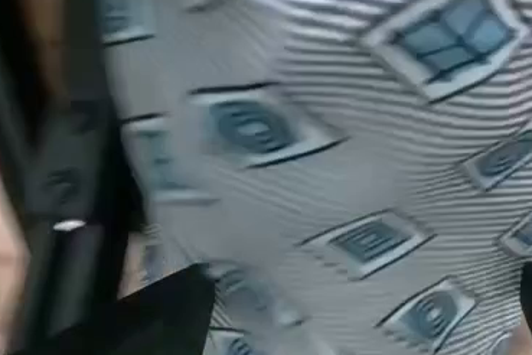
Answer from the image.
> how far is the patterned cloth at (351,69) off the gripper centerline, left or right? No need to be exact.
7 mm to the left
> How far up or down in the gripper frame must the TCP shift to be aligned with the patterned cloth?
A. 51 mm down
B. 51 mm up
B.
